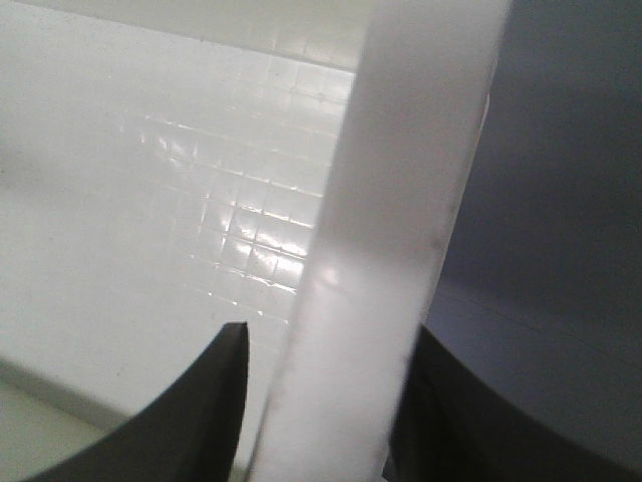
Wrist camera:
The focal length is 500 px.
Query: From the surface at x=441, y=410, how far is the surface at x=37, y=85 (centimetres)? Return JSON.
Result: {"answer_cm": 35.3}
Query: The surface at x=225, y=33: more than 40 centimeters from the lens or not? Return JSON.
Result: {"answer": false}
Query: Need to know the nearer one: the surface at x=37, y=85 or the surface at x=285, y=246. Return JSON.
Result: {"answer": "surface at x=285, y=246"}
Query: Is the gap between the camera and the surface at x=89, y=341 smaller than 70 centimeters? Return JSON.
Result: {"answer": true}
